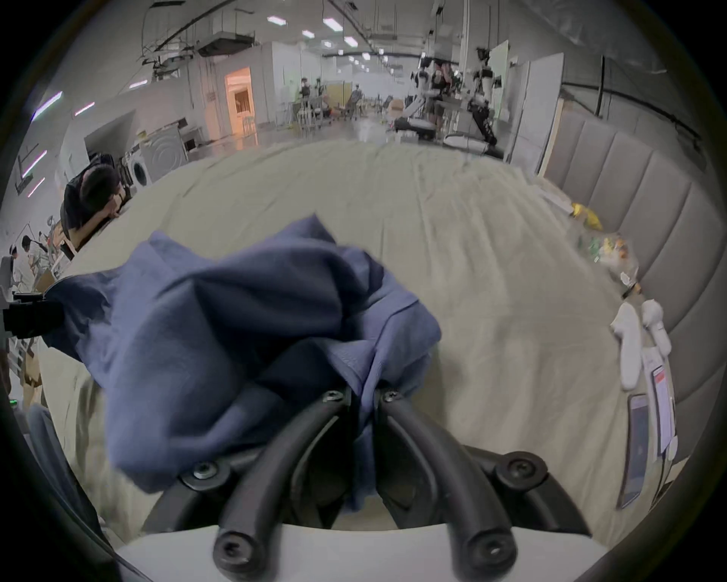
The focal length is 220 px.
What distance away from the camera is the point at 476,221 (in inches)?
12.27

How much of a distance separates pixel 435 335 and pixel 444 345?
54mm

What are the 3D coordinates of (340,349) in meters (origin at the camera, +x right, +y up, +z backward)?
(-0.012, -0.031, -0.110)

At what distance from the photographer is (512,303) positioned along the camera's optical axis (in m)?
0.21

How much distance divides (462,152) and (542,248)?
614 millimetres

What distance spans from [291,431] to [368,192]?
1.231ft

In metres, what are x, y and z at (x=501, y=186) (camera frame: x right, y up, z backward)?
(0.360, 0.272, -0.443)

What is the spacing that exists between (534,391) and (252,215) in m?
0.44

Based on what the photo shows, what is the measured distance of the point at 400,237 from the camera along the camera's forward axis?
274 millimetres

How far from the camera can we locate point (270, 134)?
13.017ft

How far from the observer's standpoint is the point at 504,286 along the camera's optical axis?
22.3cm

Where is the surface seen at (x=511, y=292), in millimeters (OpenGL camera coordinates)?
(176, -2, -217)

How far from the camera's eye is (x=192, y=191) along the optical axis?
434 mm

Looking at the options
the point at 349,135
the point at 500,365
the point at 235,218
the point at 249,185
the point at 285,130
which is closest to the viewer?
the point at 500,365

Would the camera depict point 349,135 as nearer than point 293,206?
No

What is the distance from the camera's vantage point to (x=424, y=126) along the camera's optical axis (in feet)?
9.04

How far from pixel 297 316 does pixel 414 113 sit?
4.13m

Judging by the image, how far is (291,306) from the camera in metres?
0.12

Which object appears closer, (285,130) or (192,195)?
(192,195)

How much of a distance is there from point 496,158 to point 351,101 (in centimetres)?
498.7

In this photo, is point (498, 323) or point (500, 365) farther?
point (498, 323)

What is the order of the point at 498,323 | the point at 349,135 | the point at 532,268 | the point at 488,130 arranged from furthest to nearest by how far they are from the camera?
the point at 349,135, the point at 488,130, the point at 532,268, the point at 498,323

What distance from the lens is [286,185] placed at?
0.39 meters
